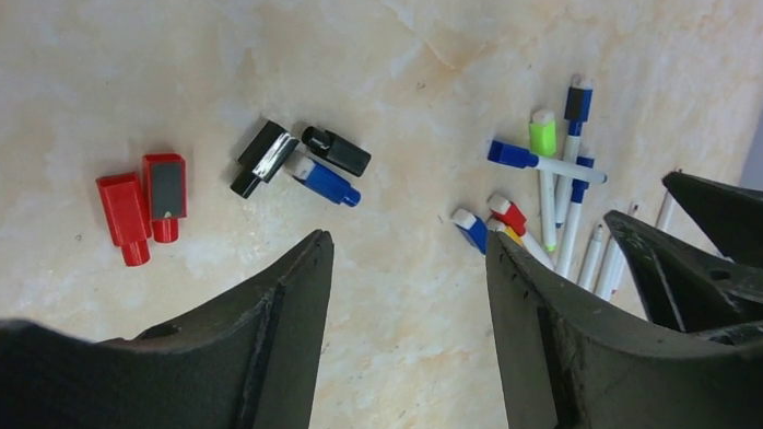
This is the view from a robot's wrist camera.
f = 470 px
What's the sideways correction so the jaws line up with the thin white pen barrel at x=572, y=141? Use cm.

11.6 centimetres right, roughly.

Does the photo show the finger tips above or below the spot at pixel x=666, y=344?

The finger tips appear above the spot at pixel x=666, y=344 in the photo.

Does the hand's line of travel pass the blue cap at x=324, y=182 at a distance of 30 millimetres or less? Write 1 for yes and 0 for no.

0

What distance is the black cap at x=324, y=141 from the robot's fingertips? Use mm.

Looks like 81 millimetres.

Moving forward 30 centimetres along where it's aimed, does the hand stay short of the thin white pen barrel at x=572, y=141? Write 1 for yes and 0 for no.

0

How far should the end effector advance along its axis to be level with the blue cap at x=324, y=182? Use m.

0.055 metres.

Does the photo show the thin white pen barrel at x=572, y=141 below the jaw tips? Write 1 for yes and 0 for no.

0.

